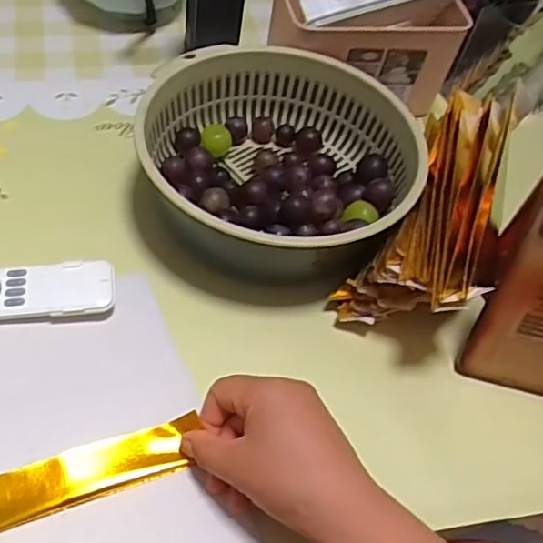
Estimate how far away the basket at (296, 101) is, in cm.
51.5
